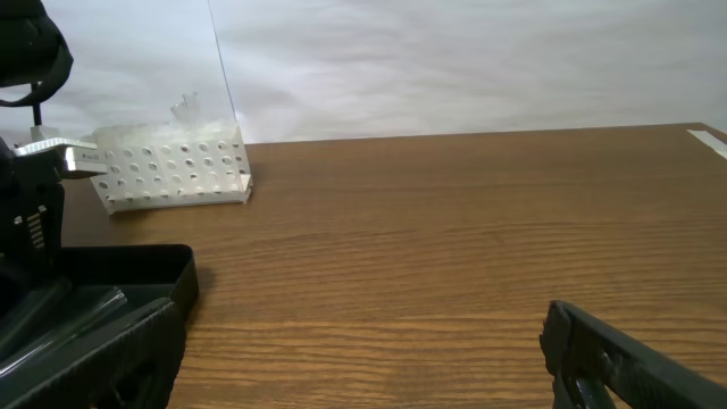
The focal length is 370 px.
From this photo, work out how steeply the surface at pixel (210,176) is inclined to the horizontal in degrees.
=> ~89°
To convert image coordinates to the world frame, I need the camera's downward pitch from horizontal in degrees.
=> ~33°
